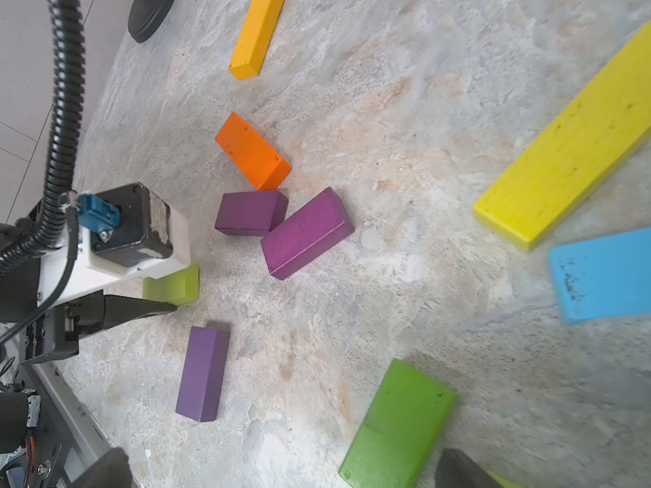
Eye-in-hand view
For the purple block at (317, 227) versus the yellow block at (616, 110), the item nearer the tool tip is the purple block.
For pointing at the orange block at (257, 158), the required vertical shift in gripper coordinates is up.
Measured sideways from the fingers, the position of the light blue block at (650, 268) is 12.9cm right.
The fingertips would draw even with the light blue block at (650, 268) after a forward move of 4.0cm.
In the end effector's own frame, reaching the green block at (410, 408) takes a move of 5.8cm right, 2.6cm down and 4.4cm forward.
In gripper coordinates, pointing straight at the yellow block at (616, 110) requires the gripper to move up.
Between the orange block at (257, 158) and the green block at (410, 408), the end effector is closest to the green block.
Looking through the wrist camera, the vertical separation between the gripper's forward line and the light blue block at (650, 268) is 4.2cm up.
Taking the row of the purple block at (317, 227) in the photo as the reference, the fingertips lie below it.
